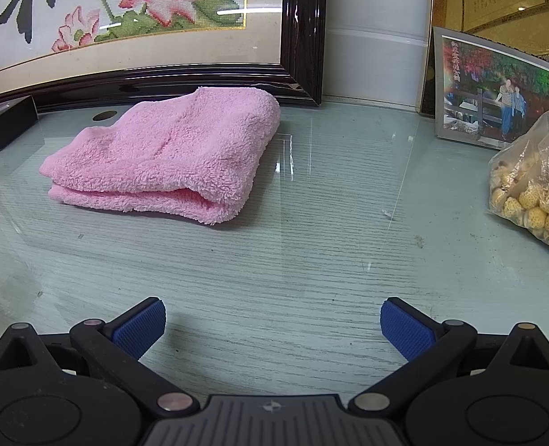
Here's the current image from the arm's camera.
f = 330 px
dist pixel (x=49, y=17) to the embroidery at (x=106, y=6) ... 127mm
